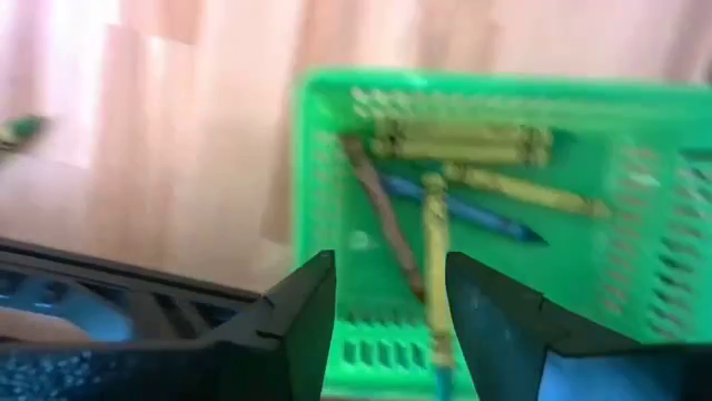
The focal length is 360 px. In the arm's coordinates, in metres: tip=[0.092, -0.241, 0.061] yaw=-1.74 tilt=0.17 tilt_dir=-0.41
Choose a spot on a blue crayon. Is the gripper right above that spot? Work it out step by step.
Blue crayon: pixel (398, 187)
Going straight down, the gripper lands at: (376, 223)
Gap right in the picture ≈ 0.009 m
Gap up in the picture ≈ 0.016 m
Picture right, in the arm's axes = (cos(yaw), sin(yaw)) = (cos(-1.74), sin(-1.74)) = (-0.168, -0.986)
Picture up, in the arm's axes = (-sin(yaw), cos(yaw)) = (0.986, -0.168)
Move = gap right · picture right + gap up · picture up = 0.009 · (-0.168, -0.986) + 0.016 · (0.986, -0.168) = (0.014, -0.012) m
Target = tip + move = (0.092, -0.241) + (0.014, -0.012) = (0.106, -0.253) m
Distance to move = √(0.014² + (-0.012)²) = 0.018 m
Lined up (within 0.02 m)? 0.018 < 0.02, so yes
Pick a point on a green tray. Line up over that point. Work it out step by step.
Green tray: pixel (621, 266)
Going straight down, the gripper lands at: (376, 223)
Gap right in the picture ≈ 0.113 m
Gap up in the picture ≈ -0.020 m
Picture right, in the arm's axes = (cos(yaw), sin(yaw)) = (cos(-1.74), sin(-1.74)) = (-0.168, -0.986)
Picture up, in the arm's axes = (-sin(yaw), cos(yaw)) = (0.986, -0.168)
Move = gap right · picture right + gap up · picture up = 0.113 · (-0.168, -0.986) + (-0.020) · (0.986, -0.168) = (-0.039, -0.108) m
Target = tip + move = (0.092, -0.241) + (-0.039, -0.108) = (0.053, -0.349) m
Distance to move = √((-0.039)² + (-0.108)²) = 0.115 m
Lined up already (within 0.02 m)? 0.115 ≥ 0.02, so no
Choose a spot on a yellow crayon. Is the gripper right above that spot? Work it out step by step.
Yellow crayon: pixel (554, 198)
Going straight down, the gripper lands at: (376, 223)
Gap right in the picture ≈ 0.080 m
Gap up in the picture ≈ 0.011 m
Picture right, in the arm's axes = (cos(yaw), sin(yaw)) = (cos(-1.74), sin(-1.74)) = (-0.168, -0.986)
Picture up, in the arm's axes = (-sin(yaw), cos(yaw)) = (0.986, -0.168)
Move = gap right · picture right + gap up · picture up = 0.080 · (-0.168, -0.986) + 0.011 · (0.986, -0.168) = (-0.003, -0.081) m
Target = tip + move = (0.092, -0.241) + (-0.003, -0.081) = (0.089, -0.322) m
Distance to move = √((-0.003)² + (-0.081)²) = 0.081 m
Lined up (within 0.02 m)? 0.081 ≥ 0.02, so no
